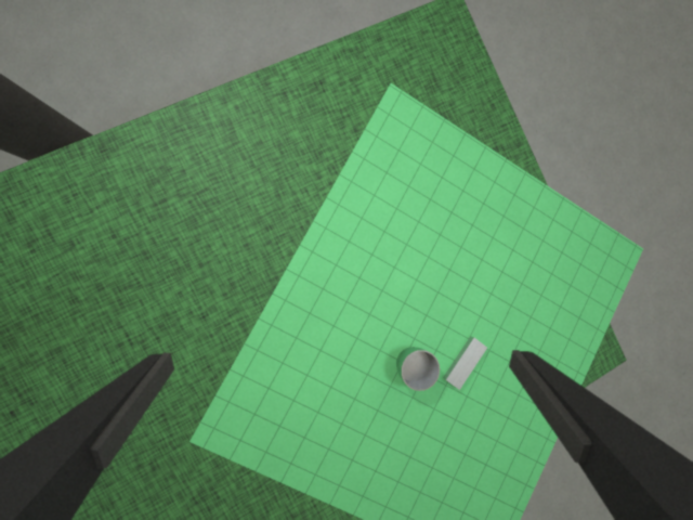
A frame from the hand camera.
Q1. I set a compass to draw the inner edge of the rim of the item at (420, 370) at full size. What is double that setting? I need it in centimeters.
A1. 5 centimetres

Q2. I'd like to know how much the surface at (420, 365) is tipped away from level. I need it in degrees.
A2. 0 degrees

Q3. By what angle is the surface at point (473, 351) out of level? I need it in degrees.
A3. 1 degree

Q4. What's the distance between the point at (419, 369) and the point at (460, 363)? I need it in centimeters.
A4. 6 centimetres

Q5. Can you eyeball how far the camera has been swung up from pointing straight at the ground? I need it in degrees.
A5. 9 degrees

